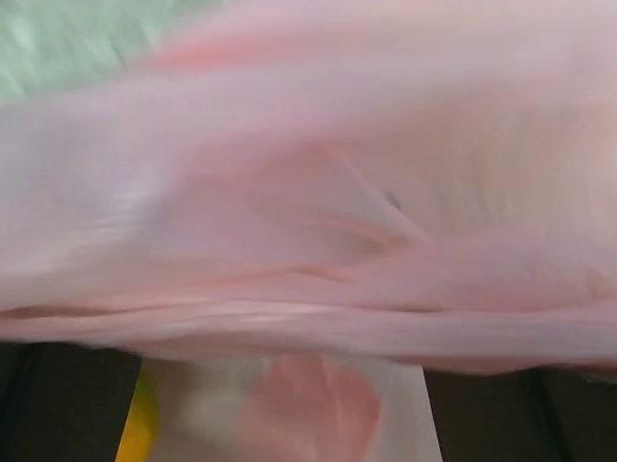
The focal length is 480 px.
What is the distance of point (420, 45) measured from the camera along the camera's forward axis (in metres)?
0.221

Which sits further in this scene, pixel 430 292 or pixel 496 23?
pixel 496 23

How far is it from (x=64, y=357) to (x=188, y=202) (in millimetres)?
120

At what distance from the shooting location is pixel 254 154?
214mm

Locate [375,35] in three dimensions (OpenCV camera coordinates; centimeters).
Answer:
(3.1, -9.2, 21.8)

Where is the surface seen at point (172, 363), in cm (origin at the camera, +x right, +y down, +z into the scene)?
(-6.4, 6.2, 22.5)

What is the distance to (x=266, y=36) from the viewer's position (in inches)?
8.32

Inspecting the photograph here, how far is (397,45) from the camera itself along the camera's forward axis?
219 mm

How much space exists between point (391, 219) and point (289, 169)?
5.2cm

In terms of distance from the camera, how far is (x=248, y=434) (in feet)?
0.764

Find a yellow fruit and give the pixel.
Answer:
[131, 439]

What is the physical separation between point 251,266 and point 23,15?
0.146m

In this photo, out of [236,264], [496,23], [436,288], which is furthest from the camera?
[496,23]

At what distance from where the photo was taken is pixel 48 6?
7.77 inches

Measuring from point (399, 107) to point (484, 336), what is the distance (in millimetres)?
151

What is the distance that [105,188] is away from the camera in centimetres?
20.4

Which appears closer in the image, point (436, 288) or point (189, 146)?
point (436, 288)

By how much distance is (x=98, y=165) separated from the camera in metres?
0.205
